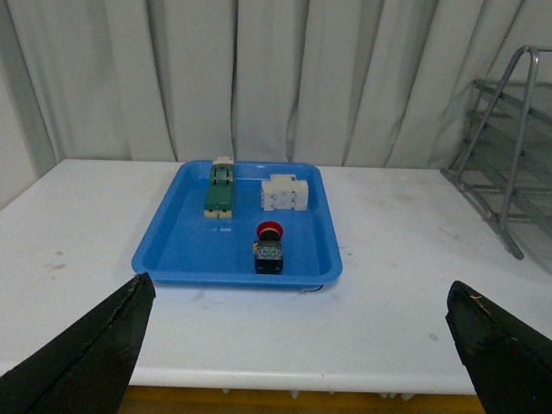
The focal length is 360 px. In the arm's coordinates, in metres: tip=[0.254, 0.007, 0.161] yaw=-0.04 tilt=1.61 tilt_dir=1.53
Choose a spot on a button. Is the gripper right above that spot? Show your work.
Button: pixel (268, 247)
Going straight down, the gripper lands: below the image
Gap right in the image ≈ 0.005 m
Gap up in the image ≈ 0.309 m
Image right, in the arm's axes = (cos(yaw), sin(yaw)) = (cos(-0.04), sin(-0.04)) = (0.999, -0.040)
Image up, in the arm's axes = (-sin(yaw), cos(yaw)) = (0.040, 0.999)
Move = gap right × image right + gap up × image up = 0.005 × (0.999, -0.040) + 0.309 × (0.040, 0.999) = (0.017, 0.308) m
Target = tip + move = (0.254, 0.007) + (0.017, 0.308) = (0.271, 0.315) m
Length of the move = √(0.017² + 0.308²) = 0.308 m
Lined up (within 0.02 m)? 0.308 ≥ 0.02, so no
